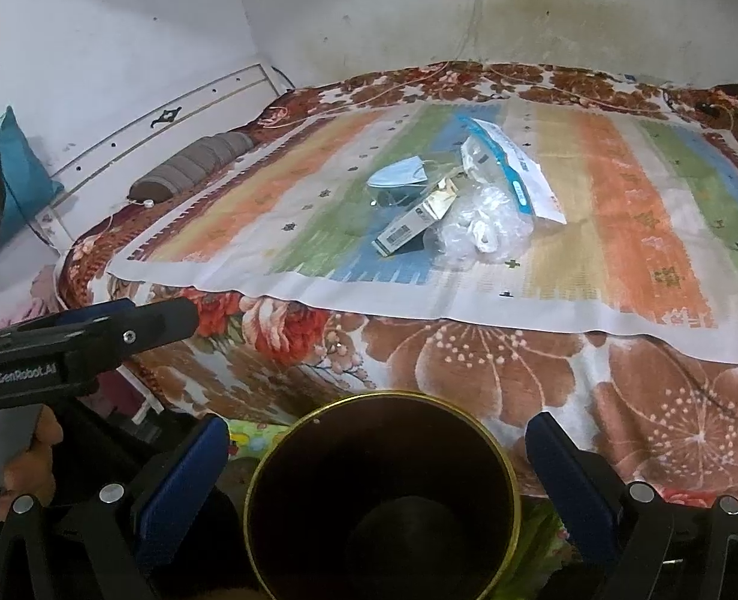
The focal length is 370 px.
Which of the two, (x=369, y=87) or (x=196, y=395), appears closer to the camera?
(x=196, y=395)

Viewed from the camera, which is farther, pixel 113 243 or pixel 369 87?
pixel 369 87

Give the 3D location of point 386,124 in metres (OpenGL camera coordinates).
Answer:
(0.044, 0.466, -0.900)

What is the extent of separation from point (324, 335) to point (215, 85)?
1.363 meters

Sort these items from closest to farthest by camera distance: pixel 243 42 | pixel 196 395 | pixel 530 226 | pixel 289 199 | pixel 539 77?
pixel 530 226 → pixel 289 199 → pixel 196 395 → pixel 539 77 → pixel 243 42

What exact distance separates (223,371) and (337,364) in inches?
9.52

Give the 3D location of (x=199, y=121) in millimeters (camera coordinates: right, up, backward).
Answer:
(-640, 679, -1173)

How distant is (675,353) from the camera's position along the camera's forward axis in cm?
24.0

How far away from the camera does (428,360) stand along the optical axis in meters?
0.329

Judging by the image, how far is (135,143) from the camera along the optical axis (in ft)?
3.209

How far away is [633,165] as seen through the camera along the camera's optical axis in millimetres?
519

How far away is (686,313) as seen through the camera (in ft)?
0.879

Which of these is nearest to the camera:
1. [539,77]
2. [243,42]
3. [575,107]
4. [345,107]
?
[575,107]

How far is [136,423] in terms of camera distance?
72.0 cm

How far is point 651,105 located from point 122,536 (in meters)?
1.287

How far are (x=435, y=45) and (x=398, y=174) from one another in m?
1.020

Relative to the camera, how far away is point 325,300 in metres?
0.396

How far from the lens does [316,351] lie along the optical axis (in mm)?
380

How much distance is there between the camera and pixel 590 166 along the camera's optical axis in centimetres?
52.6

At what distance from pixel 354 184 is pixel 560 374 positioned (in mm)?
479

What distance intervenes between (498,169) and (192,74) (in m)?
1.350

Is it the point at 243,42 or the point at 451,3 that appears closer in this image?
the point at 451,3

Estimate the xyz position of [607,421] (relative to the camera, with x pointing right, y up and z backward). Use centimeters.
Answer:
(20.2, -10.1, -25.3)
